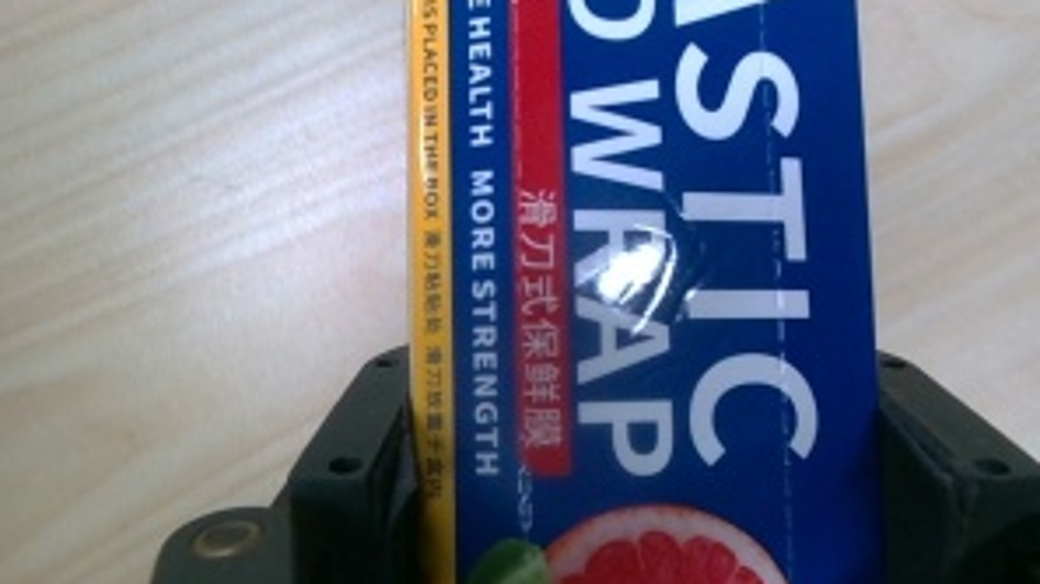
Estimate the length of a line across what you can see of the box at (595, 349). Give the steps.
Actual size: about 5.4 cm
Endpoints: (415, 352), (873, 345)
Size in the image = sqrt((873 - 415)^2 + (352 - 345)^2) = 458 px
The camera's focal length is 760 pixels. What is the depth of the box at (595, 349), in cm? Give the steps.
Depth = focal length * actual size / size in the image = 760 * 5.4 / 458 = 9.0 cm
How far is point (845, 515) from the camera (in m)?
0.087
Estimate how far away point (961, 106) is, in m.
0.172
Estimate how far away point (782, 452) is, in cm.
8.7
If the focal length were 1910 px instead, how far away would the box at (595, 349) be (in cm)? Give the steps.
Depth = focal length * actual size / size in the image = 1910 * 5.4 / 458 = 22.5 cm
